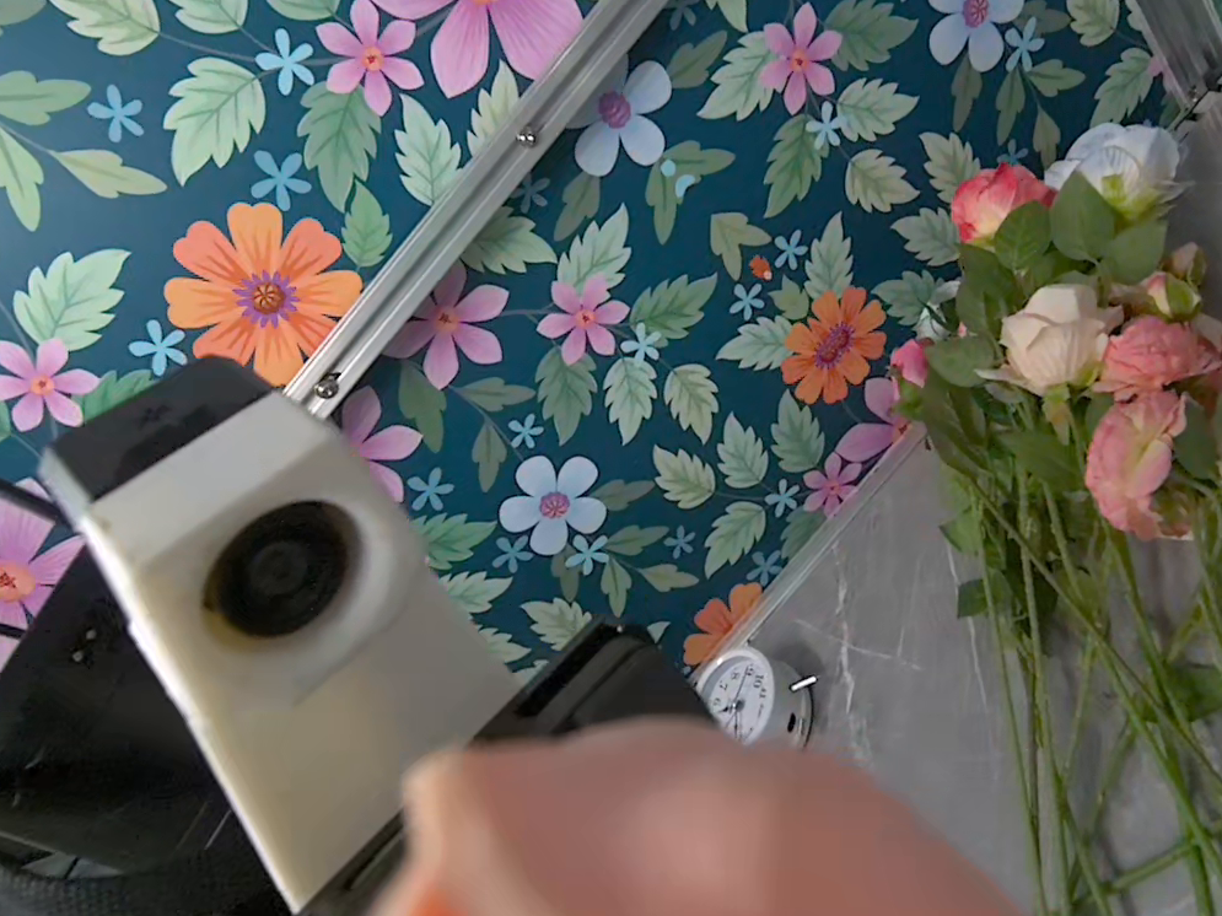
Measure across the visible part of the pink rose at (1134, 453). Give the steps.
Physical size: about 7.2 cm
Edges: (1126, 532), (1140, 395)
Apparent size = sqrt((1140 - 1126)^2 + (532 - 395)^2) = 138 px
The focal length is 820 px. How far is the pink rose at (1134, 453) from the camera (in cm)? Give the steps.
Distance = focal length * physical size / apparent size = 820 * 7.2 / 138 = 42.8 cm
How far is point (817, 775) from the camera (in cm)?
10.1
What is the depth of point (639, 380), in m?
0.68
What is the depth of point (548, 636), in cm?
73.9
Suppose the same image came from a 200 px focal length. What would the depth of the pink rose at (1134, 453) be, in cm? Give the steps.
Distance = focal length * physical size / apparent size = 200 * 7.2 / 138 = 10.4 cm
